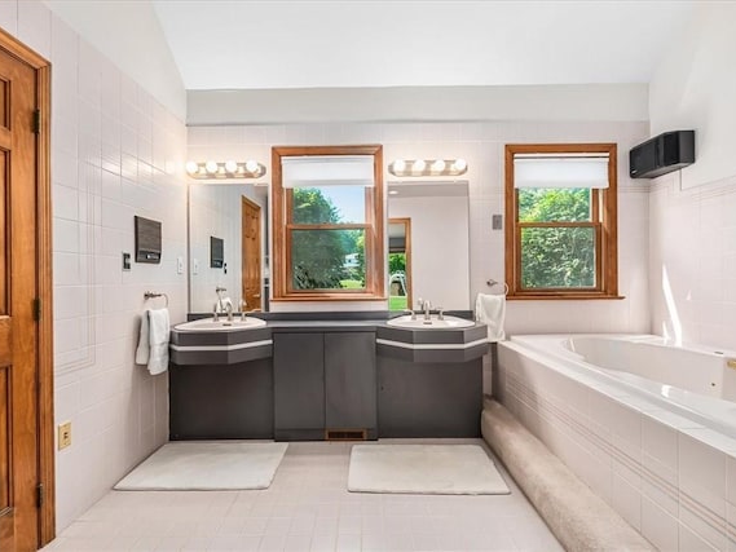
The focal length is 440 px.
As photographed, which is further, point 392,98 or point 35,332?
point 392,98

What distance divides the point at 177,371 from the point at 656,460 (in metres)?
2.70

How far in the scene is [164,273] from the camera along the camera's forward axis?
9.26 ft

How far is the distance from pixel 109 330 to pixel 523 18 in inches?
120

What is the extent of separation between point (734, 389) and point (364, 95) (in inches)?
113

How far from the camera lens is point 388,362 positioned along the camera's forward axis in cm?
297

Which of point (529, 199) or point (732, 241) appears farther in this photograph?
point (529, 199)

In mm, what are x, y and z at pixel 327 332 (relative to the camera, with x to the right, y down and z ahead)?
(-269, 379, 2906)

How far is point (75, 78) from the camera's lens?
6.47ft

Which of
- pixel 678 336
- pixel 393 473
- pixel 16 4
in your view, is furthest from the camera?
pixel 678 336

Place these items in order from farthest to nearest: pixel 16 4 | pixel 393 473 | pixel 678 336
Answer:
pixel 678 336 > pixel 393 473 > pixel 16 4

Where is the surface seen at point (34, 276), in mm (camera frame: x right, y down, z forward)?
(-1357, 0, 1753)

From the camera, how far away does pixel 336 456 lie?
2.68m

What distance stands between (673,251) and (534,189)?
39.3 inches

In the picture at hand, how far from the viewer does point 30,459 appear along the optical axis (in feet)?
5.71

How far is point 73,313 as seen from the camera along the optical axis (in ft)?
6.40

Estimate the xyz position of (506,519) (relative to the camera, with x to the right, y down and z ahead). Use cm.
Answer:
(62, 109, 197)

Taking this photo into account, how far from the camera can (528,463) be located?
2.17m

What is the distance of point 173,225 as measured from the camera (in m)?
2.96

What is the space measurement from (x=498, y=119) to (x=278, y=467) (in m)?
2.78

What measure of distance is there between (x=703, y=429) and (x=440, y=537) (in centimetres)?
107

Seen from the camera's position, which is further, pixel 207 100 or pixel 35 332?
pixel 207 100

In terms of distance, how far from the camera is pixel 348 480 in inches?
92.4
